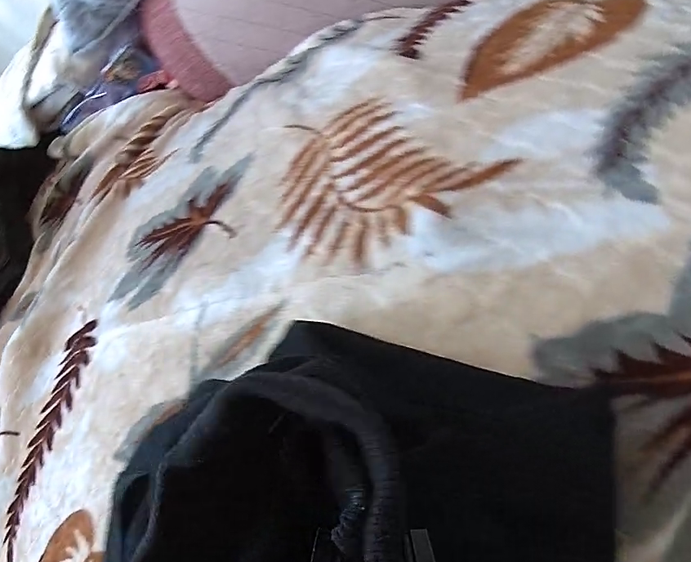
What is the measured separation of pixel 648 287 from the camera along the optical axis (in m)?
0.179

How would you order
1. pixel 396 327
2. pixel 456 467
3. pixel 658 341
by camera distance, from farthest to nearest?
pixel 396 327 > pixel 658 341 > pixel 456 467

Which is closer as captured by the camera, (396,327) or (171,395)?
(396,327)

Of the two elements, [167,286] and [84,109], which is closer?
[167,286]

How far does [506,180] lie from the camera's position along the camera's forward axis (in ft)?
0.811

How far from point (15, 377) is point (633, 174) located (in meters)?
0.519

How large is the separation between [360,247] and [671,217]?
15.9 cm

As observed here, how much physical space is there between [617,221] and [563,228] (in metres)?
0.026

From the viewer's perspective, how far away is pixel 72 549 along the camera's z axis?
0.271 meters

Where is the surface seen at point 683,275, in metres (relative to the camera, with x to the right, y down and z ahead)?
(0.136, -0.011, 0.173)

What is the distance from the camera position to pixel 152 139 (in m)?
0.591

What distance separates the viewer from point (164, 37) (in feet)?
1.842

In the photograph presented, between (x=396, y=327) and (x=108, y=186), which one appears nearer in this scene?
(x=396, y=327)

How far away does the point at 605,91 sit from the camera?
25.0 centimetres

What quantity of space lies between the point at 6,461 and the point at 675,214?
1.726ft

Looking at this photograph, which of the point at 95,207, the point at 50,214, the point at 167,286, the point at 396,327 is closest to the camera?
the point at 396,327

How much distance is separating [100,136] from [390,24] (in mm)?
421

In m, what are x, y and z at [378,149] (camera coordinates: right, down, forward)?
(0.020, -0.084, 0.312)

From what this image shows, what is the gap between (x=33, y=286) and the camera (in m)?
0.551

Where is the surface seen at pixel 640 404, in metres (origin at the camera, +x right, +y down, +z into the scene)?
(0.108, 0.040, 0.157)

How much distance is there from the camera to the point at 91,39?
1.849ft

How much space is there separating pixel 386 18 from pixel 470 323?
362 millimetres

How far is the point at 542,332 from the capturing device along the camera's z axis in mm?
193
